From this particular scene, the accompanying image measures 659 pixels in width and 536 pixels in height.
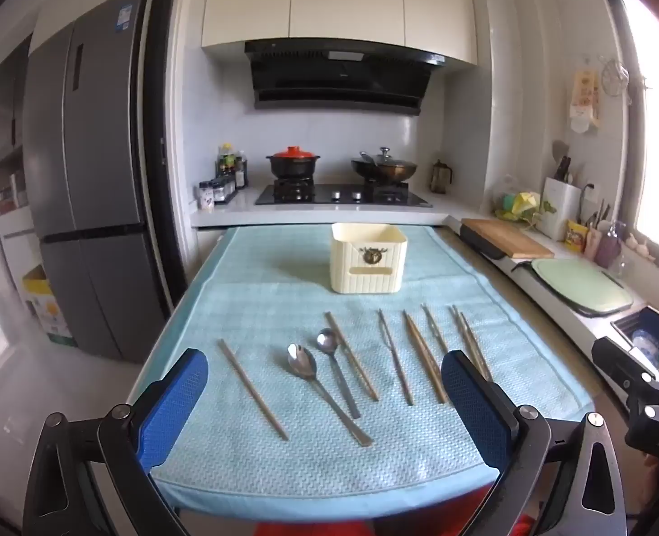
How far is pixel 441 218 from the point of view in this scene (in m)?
1.078

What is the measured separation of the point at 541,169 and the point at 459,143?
0.499 metres

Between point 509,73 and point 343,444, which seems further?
point 509,73

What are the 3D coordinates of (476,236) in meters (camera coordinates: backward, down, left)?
(-0.864, -0.108, -0.507)

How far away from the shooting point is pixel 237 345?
470 millimetres

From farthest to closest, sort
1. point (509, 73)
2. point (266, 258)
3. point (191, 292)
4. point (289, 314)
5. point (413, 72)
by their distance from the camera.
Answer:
point (413, 72)
point (509, 73)
point (266, 258)
point (191, 292)
point (289, 314)

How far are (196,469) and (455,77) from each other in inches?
71.90

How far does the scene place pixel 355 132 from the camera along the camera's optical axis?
1.440 metres

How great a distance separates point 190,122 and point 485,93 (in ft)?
4.284

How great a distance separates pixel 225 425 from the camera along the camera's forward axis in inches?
12.61

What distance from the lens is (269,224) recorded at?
3.382ft

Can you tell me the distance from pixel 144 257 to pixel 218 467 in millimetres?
995

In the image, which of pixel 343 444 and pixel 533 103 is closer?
pixel 343 444

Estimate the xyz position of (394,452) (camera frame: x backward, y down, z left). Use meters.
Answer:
(-0.290, 0.232, -0.083)

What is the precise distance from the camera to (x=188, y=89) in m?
0.823

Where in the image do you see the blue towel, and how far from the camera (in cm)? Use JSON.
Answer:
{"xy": [280, 461], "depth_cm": 27.9}

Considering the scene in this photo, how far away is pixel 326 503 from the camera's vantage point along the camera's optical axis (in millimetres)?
238

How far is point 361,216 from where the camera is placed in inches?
41.20
